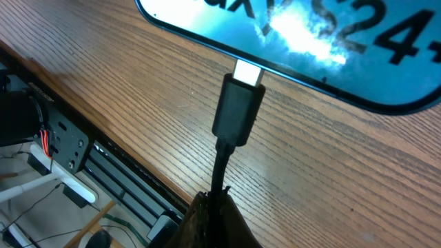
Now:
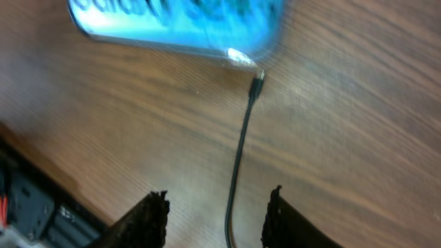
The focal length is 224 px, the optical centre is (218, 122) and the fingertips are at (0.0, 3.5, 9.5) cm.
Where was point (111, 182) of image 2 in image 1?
[140, 120]
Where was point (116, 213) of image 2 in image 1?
[145, 150]
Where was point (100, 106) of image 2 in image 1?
[127, 40]
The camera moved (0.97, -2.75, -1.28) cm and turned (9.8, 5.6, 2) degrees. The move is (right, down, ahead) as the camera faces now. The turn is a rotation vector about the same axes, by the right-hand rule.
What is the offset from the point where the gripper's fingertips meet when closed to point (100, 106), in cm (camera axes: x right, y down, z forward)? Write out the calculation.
Match in image 1: (127, 40)
Lens distortion: small
Corrected for the turn = (127, 40) rotated by (-9.8, -5.6, -2) degrees = (103, 82)
Parallax in y = 82 - 106 = -24 px
Pixels from centre = 82 - 122 = -40 px
Depth = (focal length * move down - pixels from centre * move ahead) / parallax = (224 * (-2.75) - (-40) * (-1.28)) / (-24) = (-616 - 51.2) / (-24) = -667.2 / (-24) = 27.8 cm
Right of the camera = (x - centre x) * depth / focal length = (100 - 218) * 27.8 / 224 = -14.6 cm
Down from the camera = (y - centre y) * depth / focal length = (106 - 122) * 27.8 / 224 = -2.0 cm
Offset = (right, down, depth) - fingertips = (-14.6, -2.0, 27.8) - (0.0, 3.5, 9.5) = (-14.6, -5.5, 18.3) cm
Between the fingers? no
